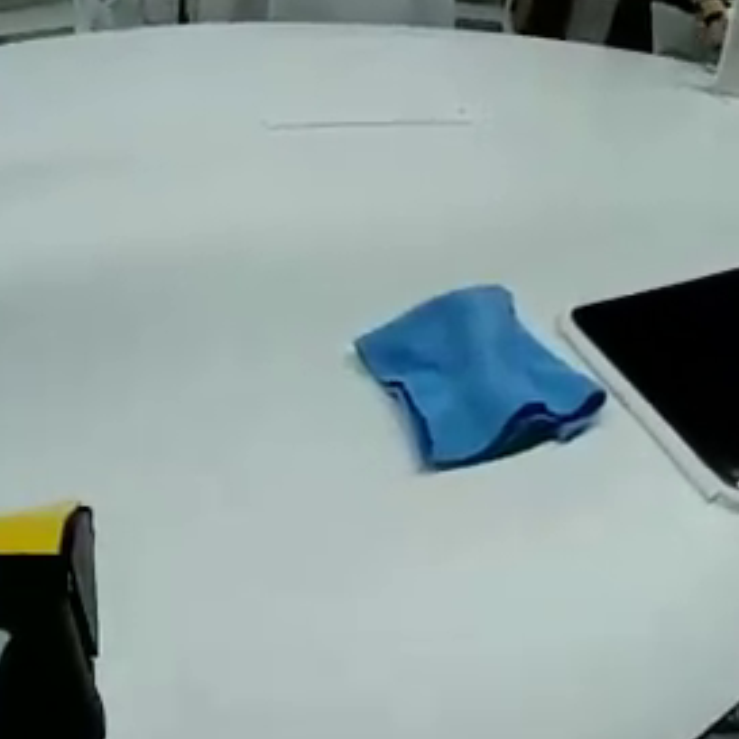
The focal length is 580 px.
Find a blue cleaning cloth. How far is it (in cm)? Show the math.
Position in the image: (475, 377)
Opposite edges: (435, 298), (526, 448)
Size in pixels = sqrt((526 - 435)^2 + (448 - 298)^2) = 175 px
Physical size ≈ 9.2 cm
Depth = focal length * physical size / size in pixels = 580 * 9.2 / 175 = 30.5 cm
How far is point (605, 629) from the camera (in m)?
0.20
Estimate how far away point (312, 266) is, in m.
0.38
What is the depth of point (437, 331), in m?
0.30
